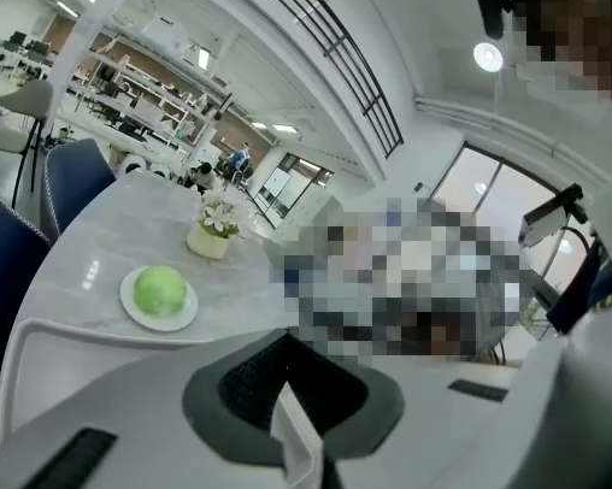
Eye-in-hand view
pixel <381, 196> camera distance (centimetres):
392
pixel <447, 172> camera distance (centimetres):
323
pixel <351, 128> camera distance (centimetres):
285
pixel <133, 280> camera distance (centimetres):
26
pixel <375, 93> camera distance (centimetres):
288
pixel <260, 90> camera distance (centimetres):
347
